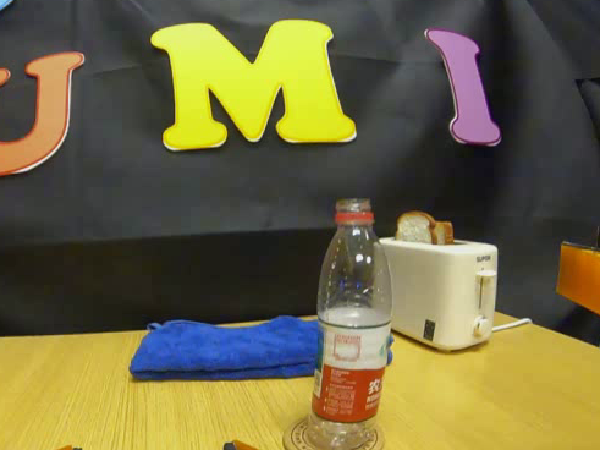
If I'm looking through this camera, how far away is pixel (86, 231)? Tell me briefly.
Somewhere near 0.568 meters.
Which object has the greater depth, pixel (452, 431) or pixel (106, 132)? Tell me briefly.
Pixel (106, 132), by depth.
What distance is pixel (268, 158) from the camera at? Tell me briefly.
Estimated at 0.655 meters.
Which of pixel (61, 208) and pixel (247, 120) is at the front, depth-wise? Answer in a sentence.
Pixel (61, 208) sits closer.
Estimate how far from the lens pixel (155, 93) is. Tell me briefly.
Looks like 0.633 meters.
How far is pixel (86, 231) to pixel (61, 208)? Tell me briefly.
Just about 0.066 meters.
